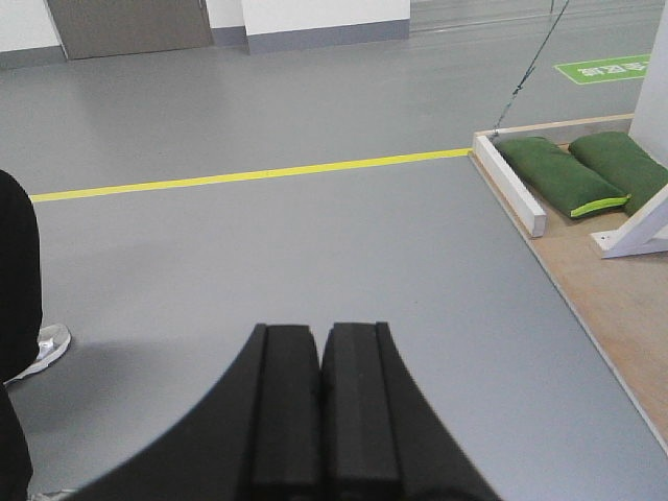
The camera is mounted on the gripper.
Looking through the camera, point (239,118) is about 2.4 metres away.
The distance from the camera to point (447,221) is 1.6 metres.
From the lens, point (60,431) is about 1.1 metres away.
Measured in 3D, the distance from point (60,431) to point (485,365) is 0.9 metres.
